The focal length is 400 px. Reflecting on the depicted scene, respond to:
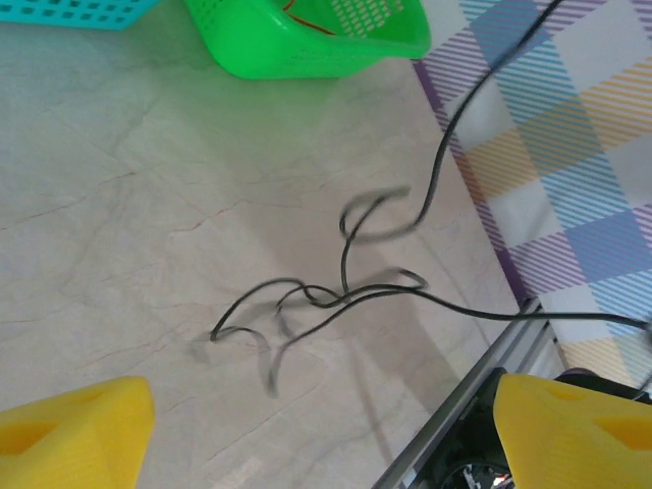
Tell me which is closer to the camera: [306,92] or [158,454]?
[158,454]

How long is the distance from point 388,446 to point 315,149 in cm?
27.7

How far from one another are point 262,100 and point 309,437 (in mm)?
285

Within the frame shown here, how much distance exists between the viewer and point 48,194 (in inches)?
8.84

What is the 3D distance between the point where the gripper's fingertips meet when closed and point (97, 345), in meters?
0.177

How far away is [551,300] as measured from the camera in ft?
2.090

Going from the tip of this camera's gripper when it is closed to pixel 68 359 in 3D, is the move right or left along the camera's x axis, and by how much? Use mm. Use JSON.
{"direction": "left", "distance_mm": 132}

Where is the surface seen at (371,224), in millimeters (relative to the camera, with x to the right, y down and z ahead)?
(53, -22, 414)

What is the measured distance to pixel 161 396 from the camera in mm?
231

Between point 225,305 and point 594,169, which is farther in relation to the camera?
point 594,169

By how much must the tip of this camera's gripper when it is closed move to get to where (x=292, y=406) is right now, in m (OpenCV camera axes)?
(-0.020, 0.081, 0.194)

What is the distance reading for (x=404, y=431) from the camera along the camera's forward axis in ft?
1.159

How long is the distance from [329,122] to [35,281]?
1.000 ft

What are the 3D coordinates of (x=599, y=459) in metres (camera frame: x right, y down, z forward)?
(0.043, 0.033, 0.061)

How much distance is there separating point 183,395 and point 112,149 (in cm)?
16.3

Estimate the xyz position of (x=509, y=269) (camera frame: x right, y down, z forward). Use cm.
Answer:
(31.7, 3.9, 66.6)

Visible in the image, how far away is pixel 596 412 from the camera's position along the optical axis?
7.1 cm

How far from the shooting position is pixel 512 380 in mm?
86

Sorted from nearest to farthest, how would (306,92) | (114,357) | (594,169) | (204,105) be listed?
(114,357)
(204,105)
(306,92)
(594,169)

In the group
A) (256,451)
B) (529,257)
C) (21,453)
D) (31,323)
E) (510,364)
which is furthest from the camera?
(529,257)

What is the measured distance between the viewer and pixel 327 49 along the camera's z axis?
29.3cm

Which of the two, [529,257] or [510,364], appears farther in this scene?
[529,257]

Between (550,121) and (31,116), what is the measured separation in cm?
62.0

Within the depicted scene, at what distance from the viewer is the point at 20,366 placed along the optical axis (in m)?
0.194

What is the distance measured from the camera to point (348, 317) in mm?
351

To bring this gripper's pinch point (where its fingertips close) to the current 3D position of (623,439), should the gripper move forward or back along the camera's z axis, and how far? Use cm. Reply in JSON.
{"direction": "back", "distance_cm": 2.2}

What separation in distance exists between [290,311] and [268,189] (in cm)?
10.2
